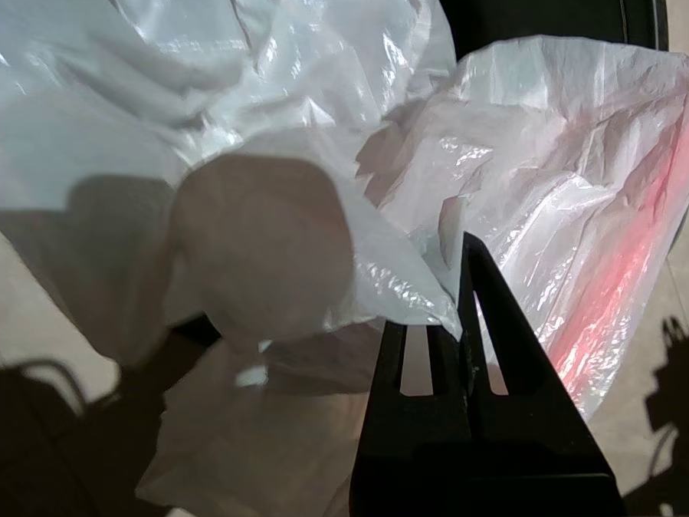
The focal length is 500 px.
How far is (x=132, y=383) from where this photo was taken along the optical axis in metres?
0.415

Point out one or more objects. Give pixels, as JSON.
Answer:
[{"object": "new bag", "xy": [275, 215]}]

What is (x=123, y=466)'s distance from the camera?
41.7cm

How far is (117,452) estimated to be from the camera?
1.362 feet

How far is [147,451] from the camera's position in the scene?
0.422 meters

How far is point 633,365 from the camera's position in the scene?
533mm

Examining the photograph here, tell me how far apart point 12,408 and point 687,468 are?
0.693m

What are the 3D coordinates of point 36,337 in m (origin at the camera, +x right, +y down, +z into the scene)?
(-0.230, 0.059, 0.398)

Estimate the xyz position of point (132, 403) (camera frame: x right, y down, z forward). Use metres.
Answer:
(-0.168, 0.116, 0.415)

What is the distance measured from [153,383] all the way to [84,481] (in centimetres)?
8.9

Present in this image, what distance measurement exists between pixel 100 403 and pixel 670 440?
60.1 cm

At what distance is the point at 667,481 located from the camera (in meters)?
0.548

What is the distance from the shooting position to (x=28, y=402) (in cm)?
39.9

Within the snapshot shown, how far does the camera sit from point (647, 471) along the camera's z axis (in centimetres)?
54.0
